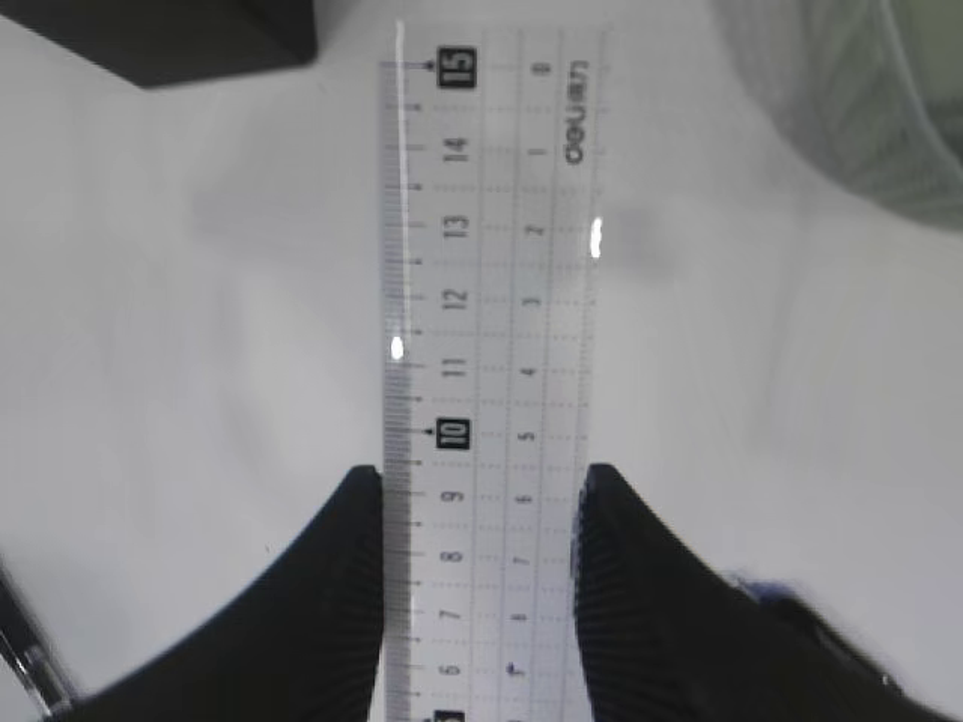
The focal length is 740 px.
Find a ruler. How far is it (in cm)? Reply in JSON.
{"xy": [492, 113], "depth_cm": 10.5}
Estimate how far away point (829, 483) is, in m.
0.243
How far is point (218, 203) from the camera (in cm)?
28.3
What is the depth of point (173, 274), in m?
0.287
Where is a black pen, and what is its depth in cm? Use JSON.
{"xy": [24, 653], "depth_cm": 29.2}
